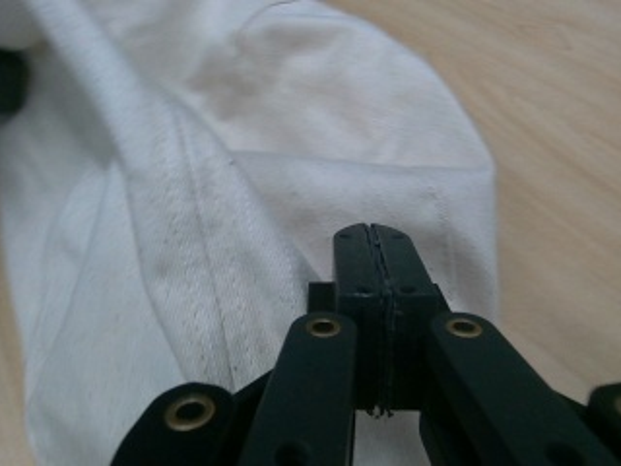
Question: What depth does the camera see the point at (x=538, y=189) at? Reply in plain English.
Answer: Roughly 171 millimetres.

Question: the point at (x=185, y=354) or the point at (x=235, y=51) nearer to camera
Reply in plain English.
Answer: The point at (x=185, y=354) is closer.

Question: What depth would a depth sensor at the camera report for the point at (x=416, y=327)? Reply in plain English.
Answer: The point at (x=416, y=327) sits about 78 millimetres away.

